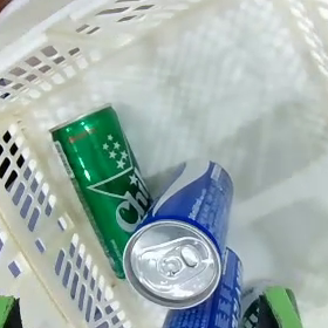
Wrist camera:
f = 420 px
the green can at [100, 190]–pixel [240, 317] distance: 13.5 cm
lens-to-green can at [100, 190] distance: 30.0 cm
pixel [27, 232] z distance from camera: 29.0 cm
